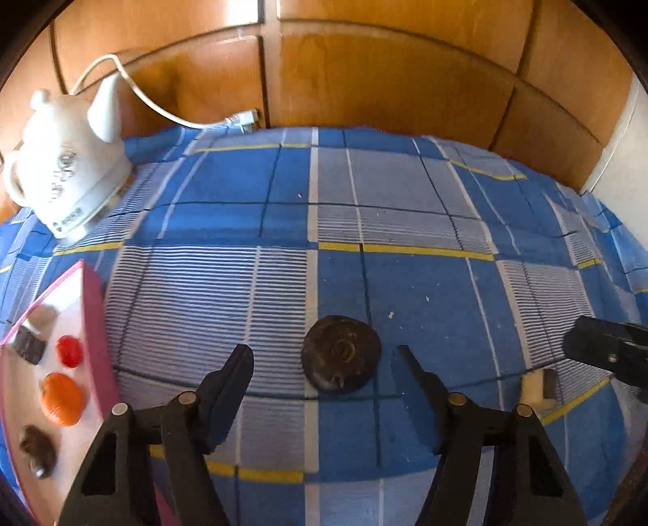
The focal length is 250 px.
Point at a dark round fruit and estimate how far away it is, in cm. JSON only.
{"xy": [340, 347], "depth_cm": 12.4}
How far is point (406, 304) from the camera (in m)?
0.165
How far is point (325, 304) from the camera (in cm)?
16.2
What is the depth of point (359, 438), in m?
0.118
